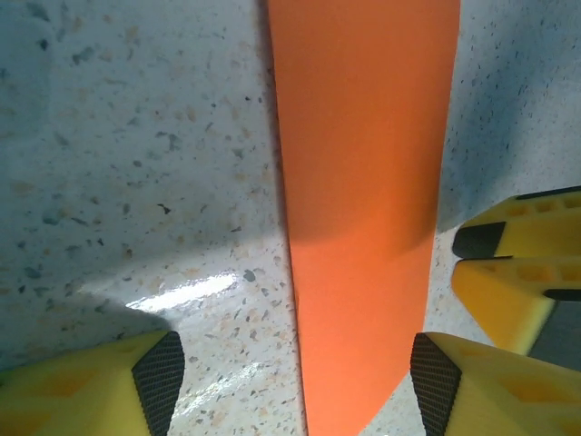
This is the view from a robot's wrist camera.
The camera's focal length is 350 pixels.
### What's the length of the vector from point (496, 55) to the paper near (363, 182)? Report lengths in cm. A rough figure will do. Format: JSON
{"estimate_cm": 11}

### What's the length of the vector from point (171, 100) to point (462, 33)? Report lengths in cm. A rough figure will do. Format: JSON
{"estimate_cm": 13}

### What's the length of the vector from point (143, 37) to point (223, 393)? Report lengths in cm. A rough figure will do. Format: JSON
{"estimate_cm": 10}

